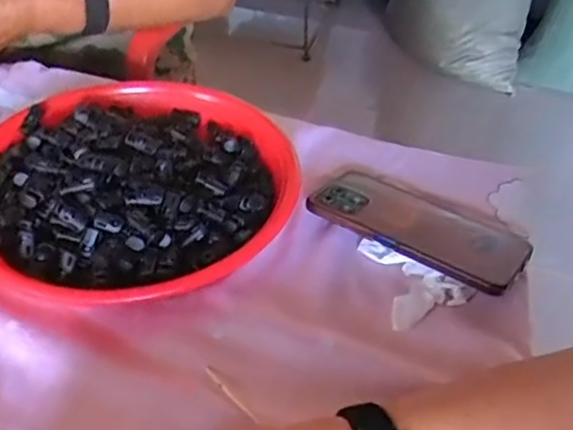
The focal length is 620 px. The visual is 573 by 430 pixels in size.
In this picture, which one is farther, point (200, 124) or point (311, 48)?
point (311, 48)

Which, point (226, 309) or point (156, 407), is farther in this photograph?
point (226, 309)

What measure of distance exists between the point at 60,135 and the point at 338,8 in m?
1.765

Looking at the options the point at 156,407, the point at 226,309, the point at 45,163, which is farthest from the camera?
the point at 45,163

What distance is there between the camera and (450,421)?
0.305 meters

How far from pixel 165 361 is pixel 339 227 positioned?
6.44 inches

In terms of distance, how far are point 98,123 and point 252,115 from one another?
0.430 ft

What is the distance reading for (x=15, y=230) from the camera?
435 millimetres

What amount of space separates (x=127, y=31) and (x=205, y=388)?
0.506m

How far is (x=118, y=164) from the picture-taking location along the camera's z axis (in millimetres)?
461

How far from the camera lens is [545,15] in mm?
1563

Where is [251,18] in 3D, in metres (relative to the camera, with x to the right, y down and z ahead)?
(-0.122, -0.680, 2.163)

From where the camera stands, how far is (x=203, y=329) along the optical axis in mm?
412

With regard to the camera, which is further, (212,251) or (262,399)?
(212,251)

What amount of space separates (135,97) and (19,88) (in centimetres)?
13.1

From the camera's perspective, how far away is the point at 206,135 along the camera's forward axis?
56.2 centimetres

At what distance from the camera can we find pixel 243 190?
0.492 meters

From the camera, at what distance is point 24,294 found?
1.346 feet

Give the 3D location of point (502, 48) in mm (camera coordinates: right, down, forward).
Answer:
(565, -436, 1620)

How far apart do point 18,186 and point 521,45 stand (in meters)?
1.493

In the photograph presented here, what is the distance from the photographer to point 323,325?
41.3cm

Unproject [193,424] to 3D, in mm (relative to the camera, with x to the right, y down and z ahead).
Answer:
(-53, 120, 355)

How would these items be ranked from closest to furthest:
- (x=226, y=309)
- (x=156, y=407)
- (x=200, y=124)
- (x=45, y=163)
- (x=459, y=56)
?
1. (x=156, y=407)
2. (x=226, y=309)
3. (x=45, y=163)
4. (x=200, y=124)
5. (x=459, y=56)
